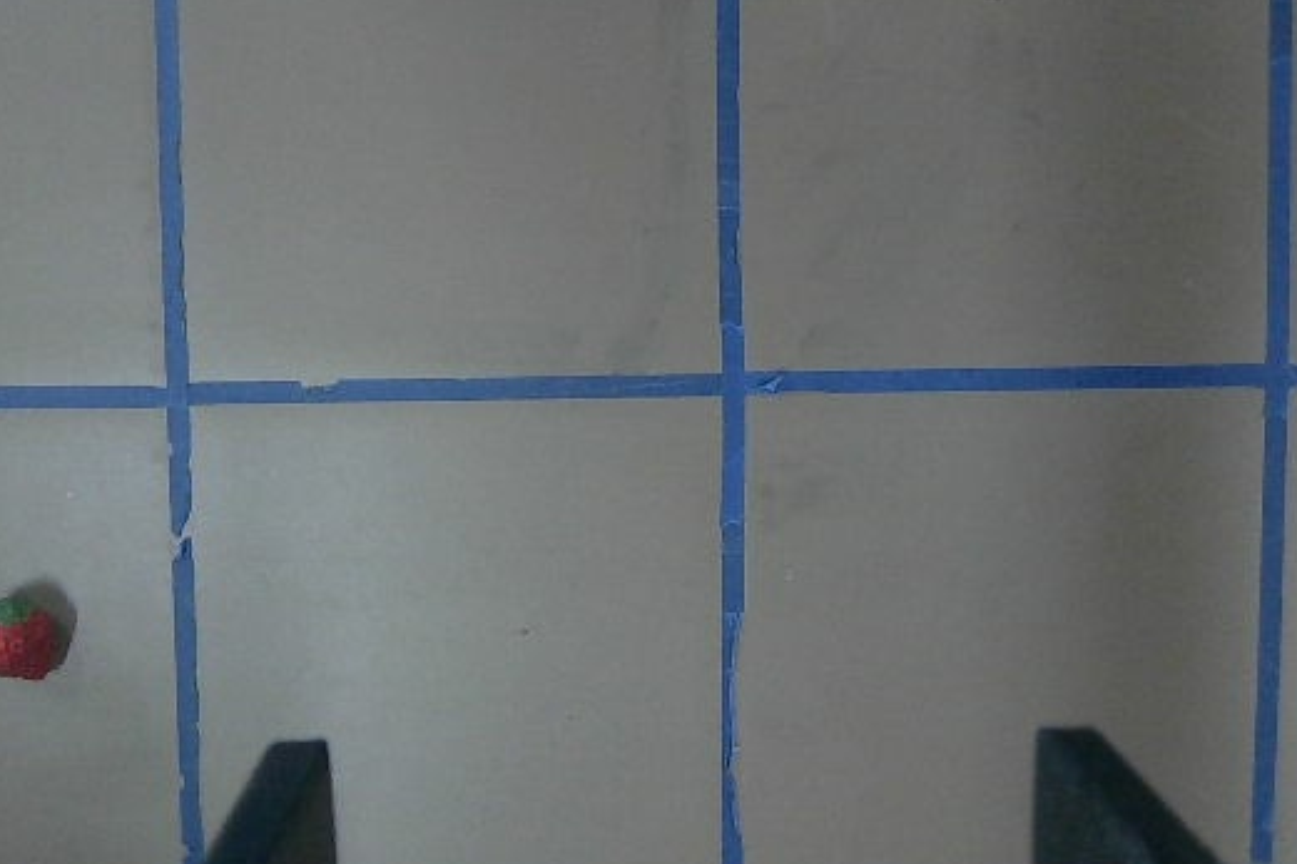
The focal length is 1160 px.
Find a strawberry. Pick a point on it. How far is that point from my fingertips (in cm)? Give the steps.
Where the fingertips would meet: at (676, 764), depth ≈ 16.0 cm
Strawberry: at (18, 641), depth ≈ 48.6 cm
Forward = object depth - fingertip depth = 48.6 - 16.0 = 32.6 cm
Right of the fingertips ≈ -25.2 cm
Down from the fingertips ≈ 6.6 cm
Straight-line distance = √(forward² + right² + down²) = √(32.6² + (-25.2)² + 6.6²) = 41.7 cm
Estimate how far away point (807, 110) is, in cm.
49.2
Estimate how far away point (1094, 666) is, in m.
0.507
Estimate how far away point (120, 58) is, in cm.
49.3
